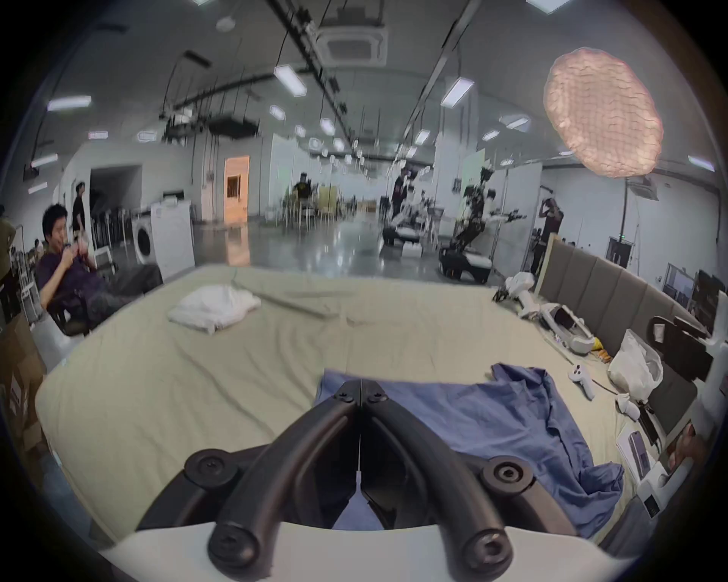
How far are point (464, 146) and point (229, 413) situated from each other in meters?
6.747

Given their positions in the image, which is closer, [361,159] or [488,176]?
[488,176]

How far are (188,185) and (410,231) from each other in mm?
6965

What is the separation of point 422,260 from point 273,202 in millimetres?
5301

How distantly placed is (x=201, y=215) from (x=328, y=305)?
7.316m

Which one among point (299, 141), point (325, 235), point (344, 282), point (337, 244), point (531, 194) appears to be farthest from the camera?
point (299, 141)

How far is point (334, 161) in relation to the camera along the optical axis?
19.526 feet

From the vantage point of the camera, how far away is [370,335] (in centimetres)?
57.7

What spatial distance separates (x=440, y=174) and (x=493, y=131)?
2815 millimetres

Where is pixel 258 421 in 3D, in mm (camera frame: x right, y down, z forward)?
(-183, 223, 297)

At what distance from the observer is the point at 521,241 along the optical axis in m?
2.356

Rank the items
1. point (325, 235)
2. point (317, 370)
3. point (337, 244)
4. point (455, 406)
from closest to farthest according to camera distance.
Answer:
point (455, 406)
point (317, 370)
point (337, 244)
point (325, 235)

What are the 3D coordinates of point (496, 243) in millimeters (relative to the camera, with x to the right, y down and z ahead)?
(2208, -803, 3101)

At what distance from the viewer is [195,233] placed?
425.4 centimetres

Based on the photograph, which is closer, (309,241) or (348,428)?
(348,428)

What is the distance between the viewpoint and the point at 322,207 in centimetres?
619.0

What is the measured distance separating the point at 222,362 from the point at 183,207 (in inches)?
93.45

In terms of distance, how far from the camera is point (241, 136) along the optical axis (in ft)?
16.326

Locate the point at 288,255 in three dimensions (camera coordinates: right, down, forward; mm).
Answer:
(-1114, -535, 2983)

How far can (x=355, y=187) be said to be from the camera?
20.741ft

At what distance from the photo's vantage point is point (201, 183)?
16.178 feet

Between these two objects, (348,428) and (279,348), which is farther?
(279,348)

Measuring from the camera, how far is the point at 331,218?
623.0cm
